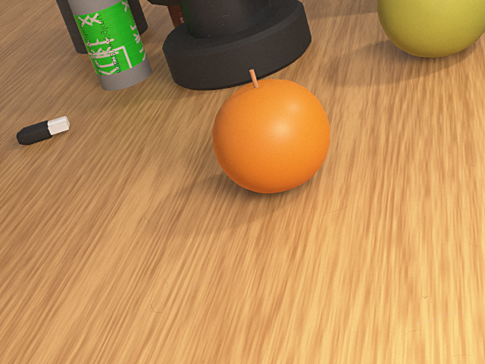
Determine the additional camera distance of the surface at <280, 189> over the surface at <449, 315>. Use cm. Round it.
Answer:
Approximately 12cm.
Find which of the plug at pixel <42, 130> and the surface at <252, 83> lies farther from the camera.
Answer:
The plug at pixel <42, 130>.
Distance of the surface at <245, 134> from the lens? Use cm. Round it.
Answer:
Approximately 44cm.
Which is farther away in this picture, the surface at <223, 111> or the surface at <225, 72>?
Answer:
The surface at <225, 72>.
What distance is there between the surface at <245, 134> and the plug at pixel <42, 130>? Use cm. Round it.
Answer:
Approximately 27cm.
